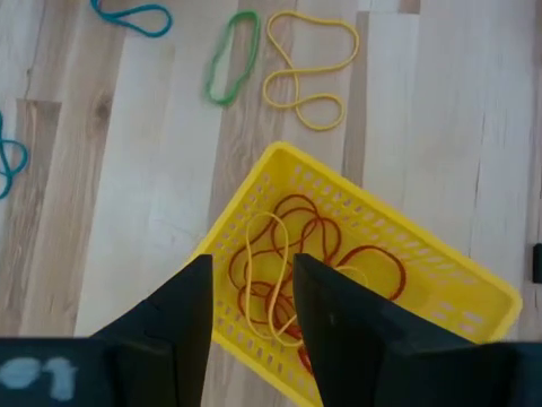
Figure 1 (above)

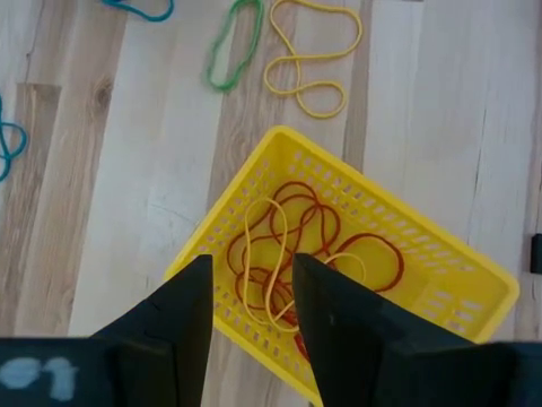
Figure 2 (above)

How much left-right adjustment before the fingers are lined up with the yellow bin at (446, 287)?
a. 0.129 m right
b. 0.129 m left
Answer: a
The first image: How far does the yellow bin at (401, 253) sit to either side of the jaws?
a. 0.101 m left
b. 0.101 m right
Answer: b
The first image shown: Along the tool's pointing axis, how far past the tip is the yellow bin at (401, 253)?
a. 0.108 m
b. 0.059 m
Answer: a
